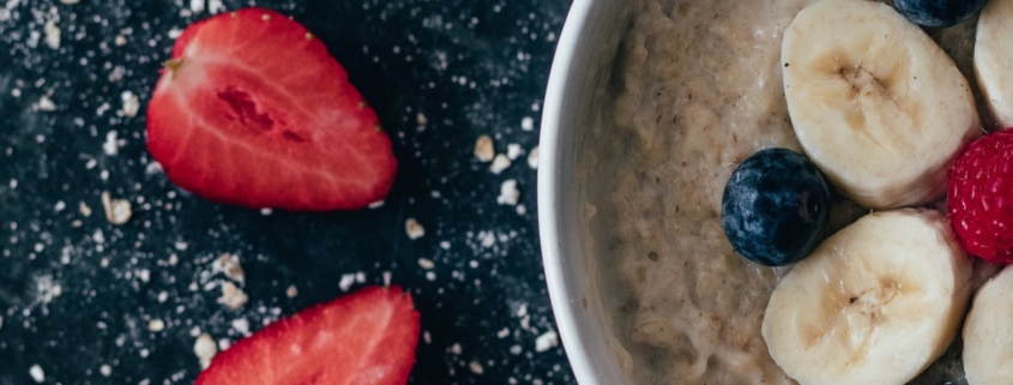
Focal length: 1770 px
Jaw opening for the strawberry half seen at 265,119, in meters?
approximately 0.029 meters

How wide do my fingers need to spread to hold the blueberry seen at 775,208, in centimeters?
approximately 1.4 centimeters

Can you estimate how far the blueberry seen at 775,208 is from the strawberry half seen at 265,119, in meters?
approximately 0.099 meters

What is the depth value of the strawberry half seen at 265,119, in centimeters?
approximately 28.1 centimeters

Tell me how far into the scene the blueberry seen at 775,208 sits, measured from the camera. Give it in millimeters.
approximately 214 millimeters

